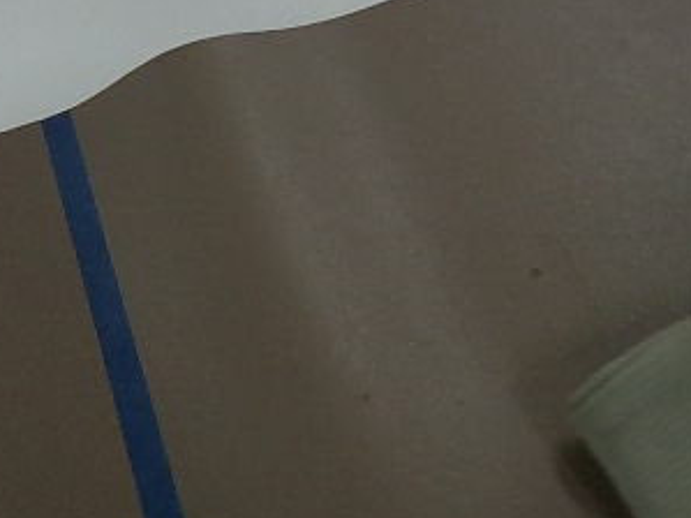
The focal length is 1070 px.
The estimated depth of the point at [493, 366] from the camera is 30 cm.
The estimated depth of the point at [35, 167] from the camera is 35 cm.
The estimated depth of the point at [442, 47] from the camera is 36 cm.
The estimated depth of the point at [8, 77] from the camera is 51 cm.
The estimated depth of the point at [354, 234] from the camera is 33 cm.
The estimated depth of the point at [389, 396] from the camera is 30 cm.
